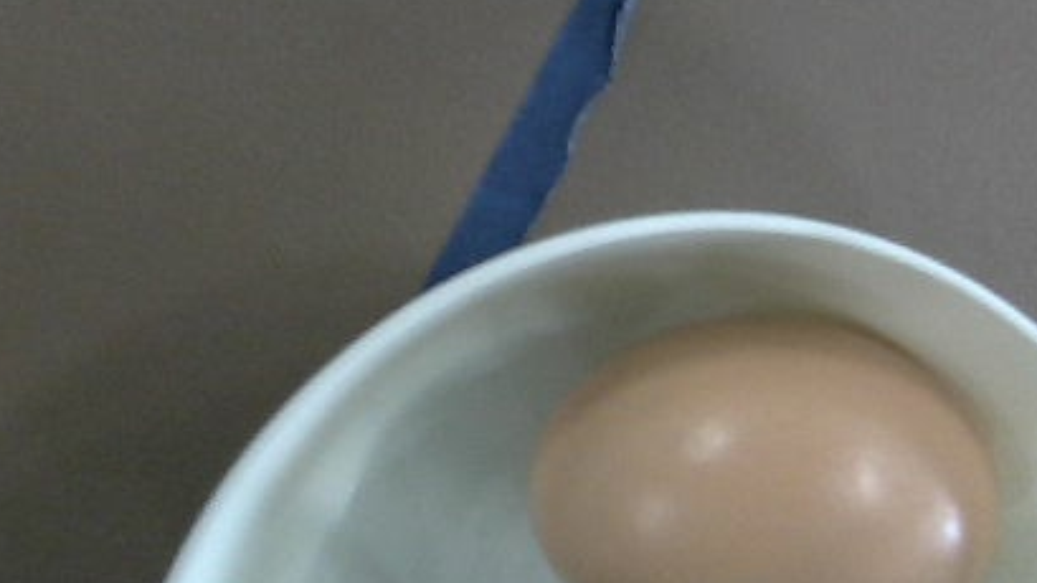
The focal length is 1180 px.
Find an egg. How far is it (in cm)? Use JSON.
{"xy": [761, 490], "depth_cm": 13.8}
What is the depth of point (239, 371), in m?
0.162
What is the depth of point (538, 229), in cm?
16.9
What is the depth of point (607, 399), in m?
0.148
